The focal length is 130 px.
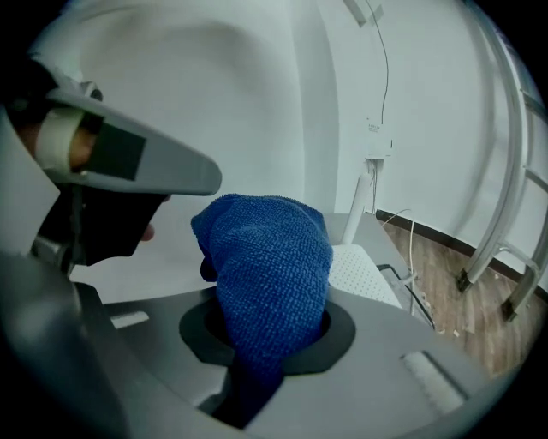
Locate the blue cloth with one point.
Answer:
[269, 267]

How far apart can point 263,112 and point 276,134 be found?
0.205 ft

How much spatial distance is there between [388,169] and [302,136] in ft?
2.580

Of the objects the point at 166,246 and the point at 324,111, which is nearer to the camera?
the point at 166,246

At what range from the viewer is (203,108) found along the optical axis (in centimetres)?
17.1

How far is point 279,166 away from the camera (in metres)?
0.334

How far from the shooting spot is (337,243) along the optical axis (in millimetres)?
227

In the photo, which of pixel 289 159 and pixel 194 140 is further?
pixel 289 159

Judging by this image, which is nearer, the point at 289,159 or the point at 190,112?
the point at 190,112

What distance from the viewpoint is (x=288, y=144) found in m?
0.327

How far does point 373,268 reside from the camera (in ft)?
0.420

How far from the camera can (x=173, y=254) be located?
0.199 m

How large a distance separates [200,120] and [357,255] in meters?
0.326

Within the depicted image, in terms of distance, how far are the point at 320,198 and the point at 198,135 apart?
1.190ft

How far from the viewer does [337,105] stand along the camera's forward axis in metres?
0.241

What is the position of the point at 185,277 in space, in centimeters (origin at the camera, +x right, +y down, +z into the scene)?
(-18.3, 12.6, 22.2)

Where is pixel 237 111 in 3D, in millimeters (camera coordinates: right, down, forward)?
(-73, -210, 213)

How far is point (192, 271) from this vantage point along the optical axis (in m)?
0.230
